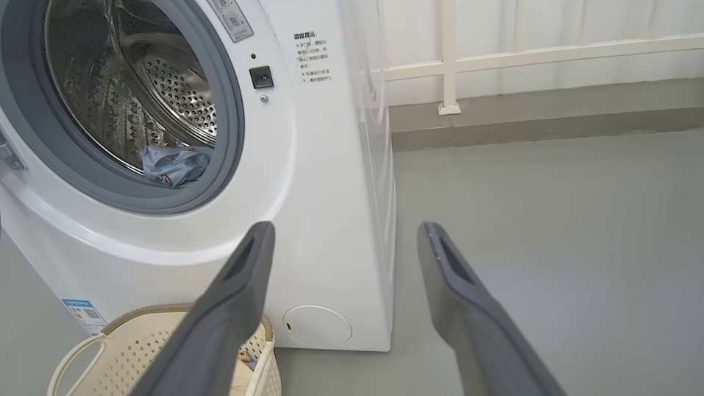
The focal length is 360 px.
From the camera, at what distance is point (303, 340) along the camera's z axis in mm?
573

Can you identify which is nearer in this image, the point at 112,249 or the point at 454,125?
the point at 112,249

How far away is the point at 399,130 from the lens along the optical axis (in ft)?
3.588

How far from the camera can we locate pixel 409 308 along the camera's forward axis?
0.655 meters

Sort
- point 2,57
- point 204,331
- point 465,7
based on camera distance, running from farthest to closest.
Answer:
point 465,7 → point 2,57 → point 204,331

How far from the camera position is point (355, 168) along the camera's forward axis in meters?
0.386

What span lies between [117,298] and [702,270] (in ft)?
3.203

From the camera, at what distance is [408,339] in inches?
23.91

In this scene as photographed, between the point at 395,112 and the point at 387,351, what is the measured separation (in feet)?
2.711

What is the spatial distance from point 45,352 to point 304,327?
560 mm

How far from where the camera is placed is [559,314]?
1.987ft

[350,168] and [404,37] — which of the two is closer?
[350,168]

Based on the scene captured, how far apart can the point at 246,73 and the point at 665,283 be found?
73.1 cm

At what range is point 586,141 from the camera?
1044mm

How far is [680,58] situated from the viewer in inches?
43.29

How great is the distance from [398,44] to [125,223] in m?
0.904

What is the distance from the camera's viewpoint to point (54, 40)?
1.439 feet

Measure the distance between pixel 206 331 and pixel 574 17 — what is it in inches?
49.57

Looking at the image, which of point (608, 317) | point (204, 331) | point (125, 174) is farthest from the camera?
point (608, 317)

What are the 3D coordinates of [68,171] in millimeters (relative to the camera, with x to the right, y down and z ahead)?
(-384, -35, 466)

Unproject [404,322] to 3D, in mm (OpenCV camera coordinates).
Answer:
(88, 209, 633)

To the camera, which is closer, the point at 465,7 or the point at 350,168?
the point at 350,168

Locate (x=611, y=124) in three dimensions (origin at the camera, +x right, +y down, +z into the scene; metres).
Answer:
(0.730, -0.206, 1.037)
